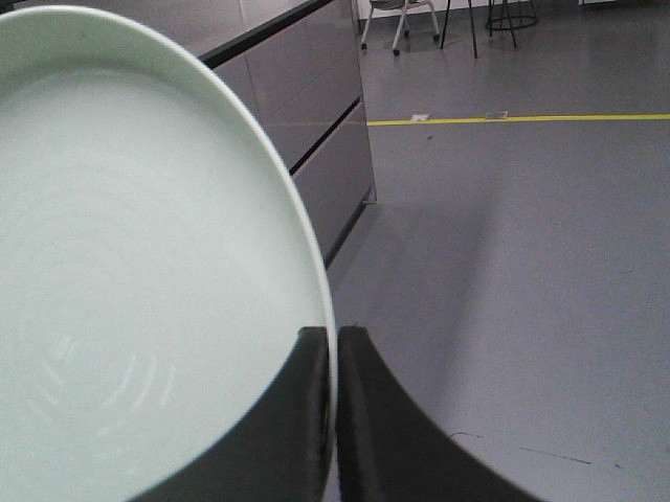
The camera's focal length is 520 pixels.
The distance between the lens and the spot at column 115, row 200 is 6.3 inches.
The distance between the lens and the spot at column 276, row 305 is 5.6 inches.
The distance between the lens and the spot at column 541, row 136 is 103.5 inches.
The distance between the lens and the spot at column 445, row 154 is 104.3 inches.
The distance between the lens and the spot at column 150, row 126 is 6.2 inches.
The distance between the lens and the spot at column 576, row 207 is 79.8 inches.
